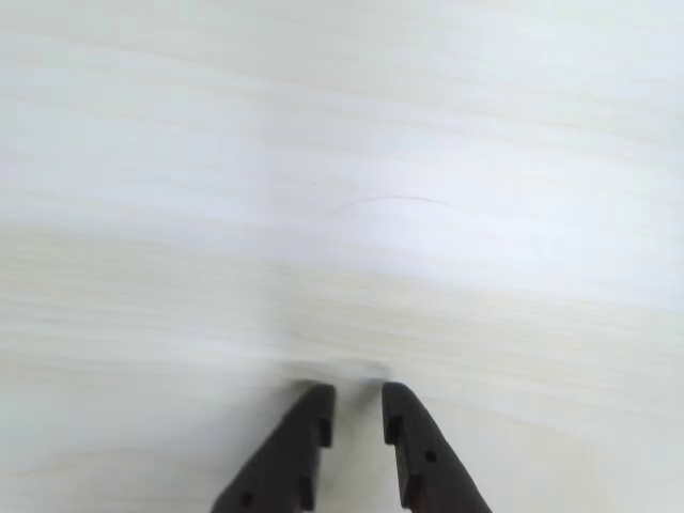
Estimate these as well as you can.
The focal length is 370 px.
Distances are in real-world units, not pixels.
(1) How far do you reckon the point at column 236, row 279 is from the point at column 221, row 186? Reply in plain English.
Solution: Straight-line distance, the point at column 236, row 279 to the point at column 221, row 186: 30 millimetres.
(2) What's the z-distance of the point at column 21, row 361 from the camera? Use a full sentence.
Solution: The picture puts the point at column 21, row 361 at a depth of 117 millimetres.
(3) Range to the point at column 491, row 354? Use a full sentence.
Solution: From the lens, the point at column 491, row 354 is about 121 millimetres away.
